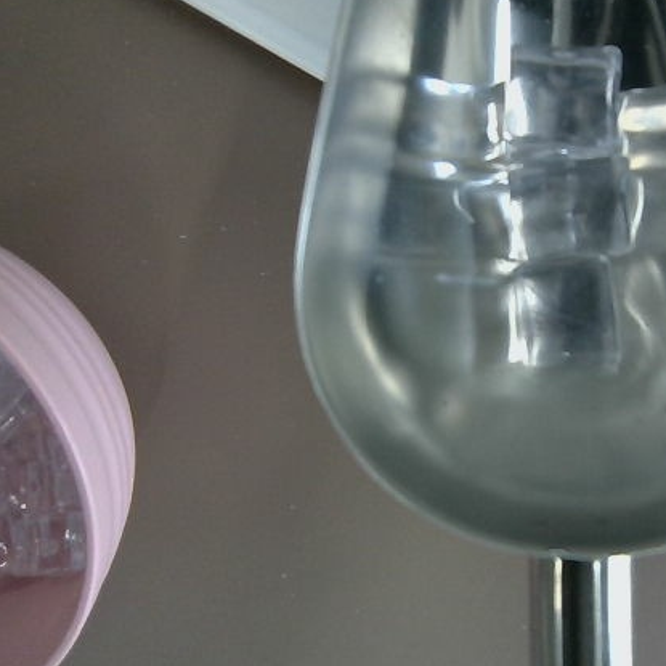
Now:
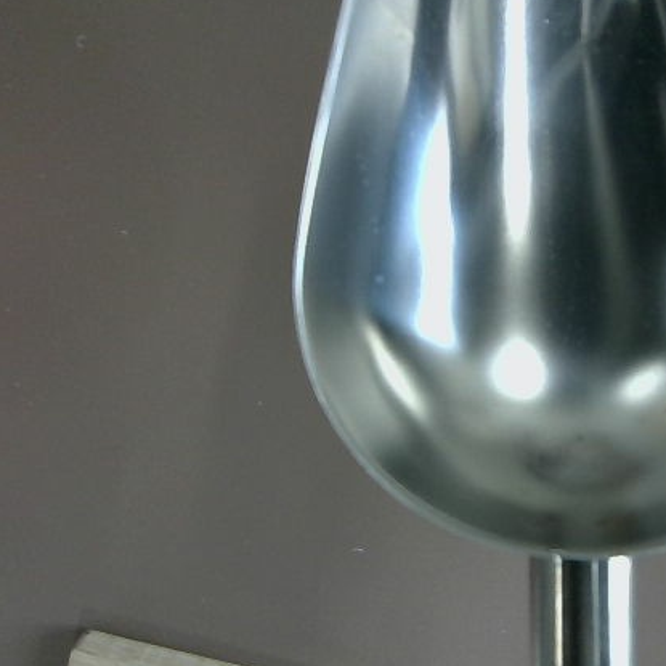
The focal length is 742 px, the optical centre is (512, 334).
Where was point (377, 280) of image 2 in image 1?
moved
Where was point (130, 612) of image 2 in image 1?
out of view
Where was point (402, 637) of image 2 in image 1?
out of view
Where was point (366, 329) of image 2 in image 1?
moved
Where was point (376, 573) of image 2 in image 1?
out of view
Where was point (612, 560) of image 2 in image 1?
on the gripper
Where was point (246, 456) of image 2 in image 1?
out of view
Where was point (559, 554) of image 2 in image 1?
on the gripper
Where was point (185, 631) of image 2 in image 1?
out of view
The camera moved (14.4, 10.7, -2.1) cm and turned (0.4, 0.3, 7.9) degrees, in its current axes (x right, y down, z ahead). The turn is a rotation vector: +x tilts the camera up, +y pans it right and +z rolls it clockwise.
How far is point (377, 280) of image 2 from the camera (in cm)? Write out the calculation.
Same point in image 1: it moved, so can't triangulate
Estimated depth ≈ 13.9 cm
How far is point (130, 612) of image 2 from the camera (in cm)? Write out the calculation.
Same point in image 1: out of view, so can't triangulate
Estimated depth ≈ 41.7 cm
